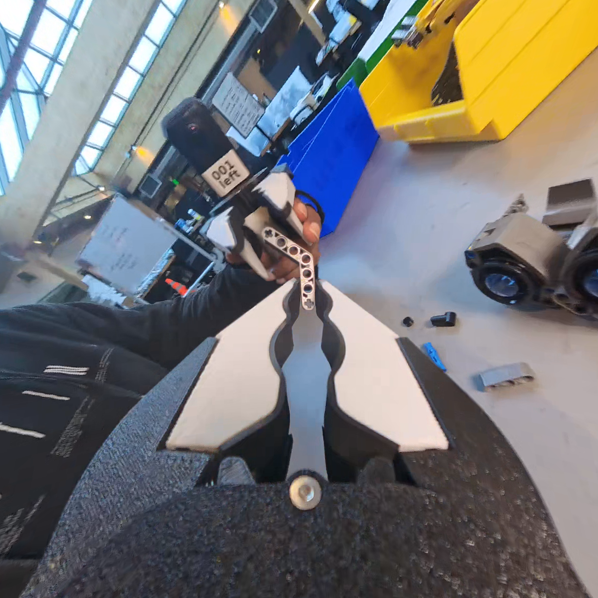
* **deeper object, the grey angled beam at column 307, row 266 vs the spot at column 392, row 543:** the grey angled beam at column 307, row 266
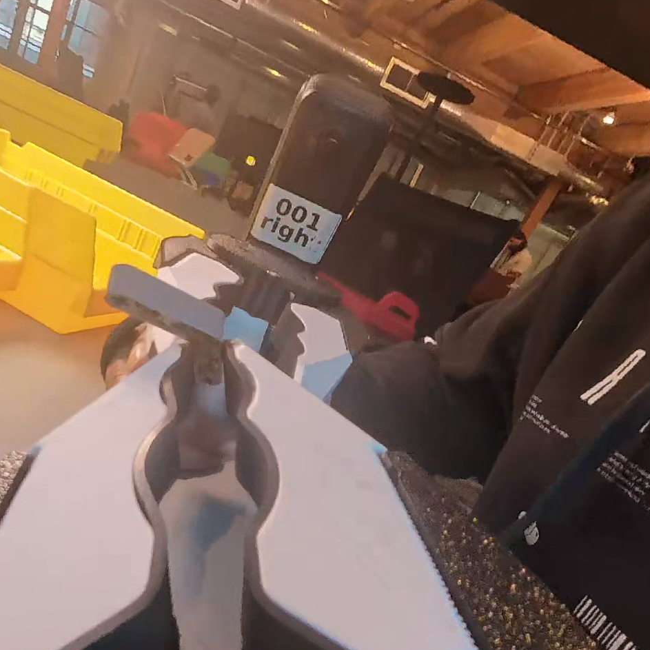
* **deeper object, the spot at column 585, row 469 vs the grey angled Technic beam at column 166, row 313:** the spot at column 585, row 469
